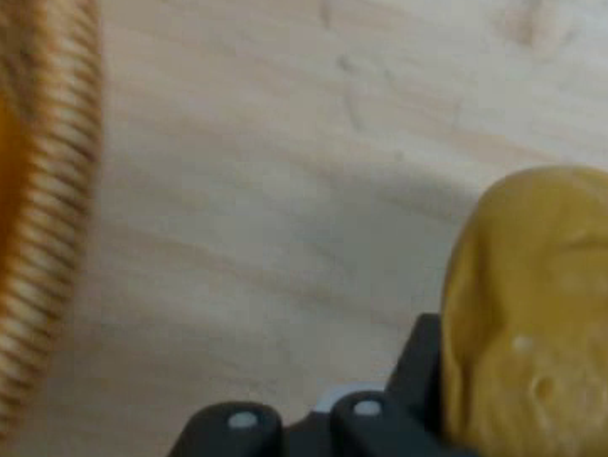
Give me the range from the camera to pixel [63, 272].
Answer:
The camera is 6.5 in from pixel [63, 272].
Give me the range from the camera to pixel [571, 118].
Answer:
The camera is 9.0 in from pixel [571, 118].
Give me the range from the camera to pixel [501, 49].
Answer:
The camera is 9.2 in from pixel [501, 49].
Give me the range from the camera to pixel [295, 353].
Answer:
The camera is 8.7 in from pixel [295, 353].
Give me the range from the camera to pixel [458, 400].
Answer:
The camera is 6.0 in from pixel [458, 400].
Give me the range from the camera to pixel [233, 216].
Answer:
The camera is 8.9 in from pixel [233, 216].
